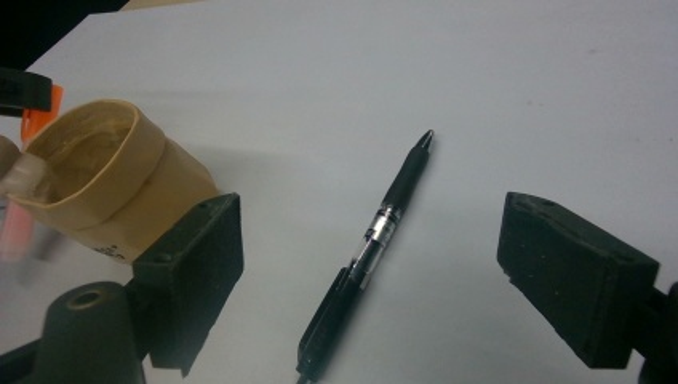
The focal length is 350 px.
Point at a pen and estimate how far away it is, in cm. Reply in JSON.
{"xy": [325, 328], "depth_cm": 14.7}
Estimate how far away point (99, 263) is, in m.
0.225
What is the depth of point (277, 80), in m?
0.280
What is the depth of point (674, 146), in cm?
15.3
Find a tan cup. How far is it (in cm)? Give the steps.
Location: (130, 181)
Edge pixels: (66, 233), (159, 128)
Span in the image = √((159 - 66)² + (233 - 128)²) = 140 px
Physical span ≈ 6.4 cm
Distance = focal length × physical span / span in the image = 350 × 6.4 / 140 = 16.0 cm
